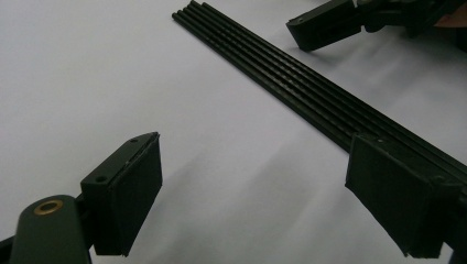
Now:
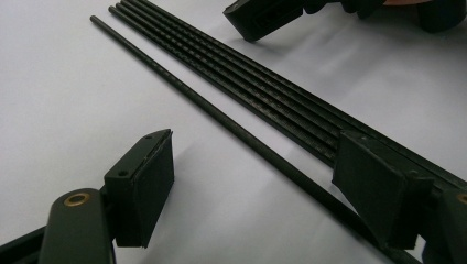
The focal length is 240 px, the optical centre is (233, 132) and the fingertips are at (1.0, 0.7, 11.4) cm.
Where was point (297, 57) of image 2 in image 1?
[348, 68]
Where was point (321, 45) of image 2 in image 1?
[367, 58]
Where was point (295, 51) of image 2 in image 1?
[345, 61]
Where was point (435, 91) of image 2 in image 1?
out of view
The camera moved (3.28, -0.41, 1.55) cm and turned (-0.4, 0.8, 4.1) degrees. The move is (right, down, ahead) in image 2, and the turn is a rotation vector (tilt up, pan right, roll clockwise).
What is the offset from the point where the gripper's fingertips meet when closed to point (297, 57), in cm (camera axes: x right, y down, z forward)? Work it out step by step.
In image 1: (348, 68)
Lens distortion: small
With the camera's turn undone = (348, 68) rotated by (0.4, -0.8, -4.1) degrees = (339, 59)
Parallax in x = 339 − 297 = 42 px
Pixels from centre = 339 − 233 = 106 px
Depth = (focal length × move right − pixels from centre × move ahead) / parallax = (240 × 3.28 − 106 × 1.55) / 42 = (787.2 − 164.3) / 42 = 622.9 / 42 = 14.8 cm
Right of the camera = (x − centre x) × depth / focal length = (297 − 233) × 14.8 / 240 = 3.9 cm
Down from the camera = (y − centre y) × depth / focal length = (57 − 132) × 14.8 / 240 = -4.6 cm
From the fingertips = (right, down, depth) − fingertips = (3.9, -4.6, 14.8) − (1.0, 0.7, 11.4) = (2.9, -5.3, 3.4) cm
Between the fingers? no
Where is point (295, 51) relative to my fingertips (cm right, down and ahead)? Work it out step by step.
In image 1: (345, 61)
Lens distortion: small
With the camera's turn undone = (345, 61) rotated by (0.4, -0.8, -4.1) degrees = (336, 52)
Parallax in x = 336 − 295 = 41 px
Pixels from centre = 336 − 233 = 103 px
Depth = (focal length × move right − pixels from centre × move ahead) / parallax = (240 × 3.28 − 103 × 1.55) / 41 = (787.2 − 159.65) / 41 = 627.55 / 41 = 15.3 cm
Right of the camera = (x − centre x) × depth / focal length = (295 − 233) × 15.3 / 240 = 4.0 cm
Down from the camera = (y − centre y) × depth / focal length = (51 − 132) × 15.3 / 240 = -5.2 cm
From the fingertips = (right, down, depth) − fingertips = (4.0, -5.2, 15.3) − (1.0, 0.7, 11.4) = (3.0, -5.9, 3.9) cm
Between the fingers? no
